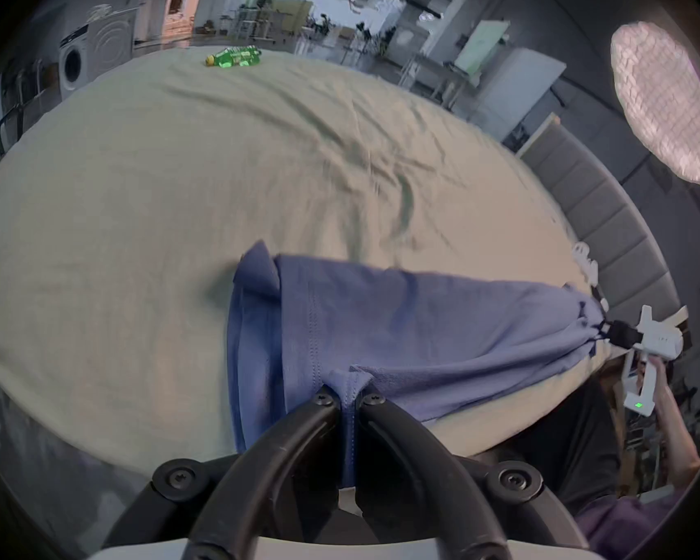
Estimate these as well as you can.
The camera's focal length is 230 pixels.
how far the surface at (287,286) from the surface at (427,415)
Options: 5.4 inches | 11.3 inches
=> 5.4 inches
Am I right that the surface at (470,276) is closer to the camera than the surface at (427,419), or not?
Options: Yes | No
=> No
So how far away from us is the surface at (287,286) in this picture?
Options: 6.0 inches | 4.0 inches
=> 6.0 inches
